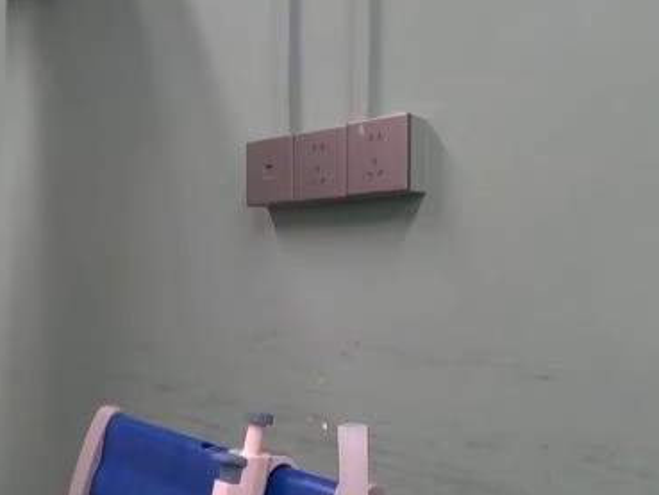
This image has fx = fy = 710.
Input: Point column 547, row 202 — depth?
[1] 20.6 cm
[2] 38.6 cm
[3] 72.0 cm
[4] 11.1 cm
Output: [3] 72.0 cm
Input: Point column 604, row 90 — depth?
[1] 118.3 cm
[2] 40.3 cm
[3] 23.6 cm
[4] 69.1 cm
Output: [4] 69.1 cm
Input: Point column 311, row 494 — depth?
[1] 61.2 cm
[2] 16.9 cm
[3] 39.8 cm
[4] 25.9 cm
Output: [3] 39.8 cm
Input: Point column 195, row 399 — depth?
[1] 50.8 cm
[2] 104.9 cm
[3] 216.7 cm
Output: [2] 104.9 cm
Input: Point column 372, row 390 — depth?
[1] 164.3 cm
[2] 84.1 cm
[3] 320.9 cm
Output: [2] 84.1 cm
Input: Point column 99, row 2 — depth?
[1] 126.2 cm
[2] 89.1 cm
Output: [1] 126.2 cm
